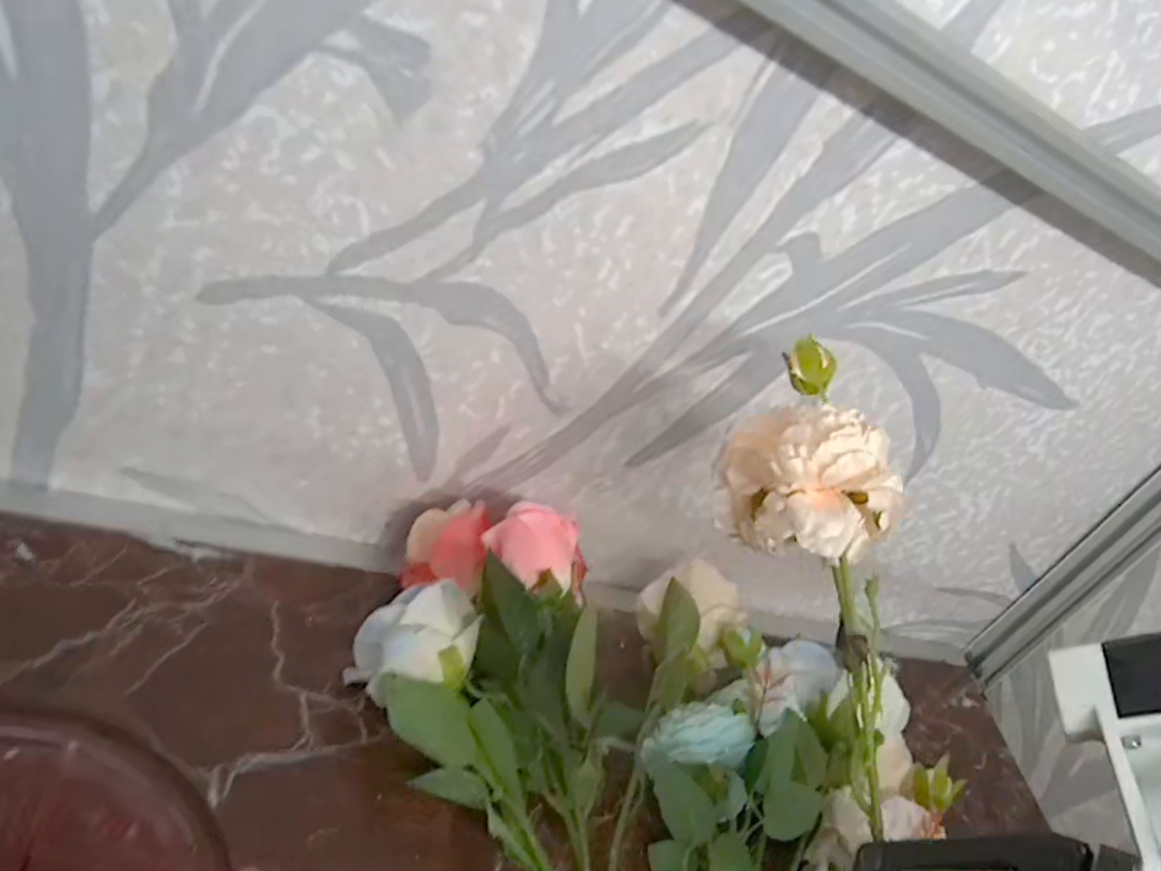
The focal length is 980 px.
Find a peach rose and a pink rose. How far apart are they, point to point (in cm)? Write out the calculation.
Peach rose: at (809, 477), depth ≈ 50.0 cm
Pink rose: at (538, 538), depth ≈ 56.7 cm
Difference across the image ≈ 15.0 cm
Depth difference = 56.7 − 50.0 = 6.7 cm
Total distance = √(difference across the image² + depth difference²) = √(15.0² + 6.7²) = 16.4 cm
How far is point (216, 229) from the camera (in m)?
0.474
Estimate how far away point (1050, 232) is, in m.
0.627
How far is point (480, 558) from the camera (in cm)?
59.8
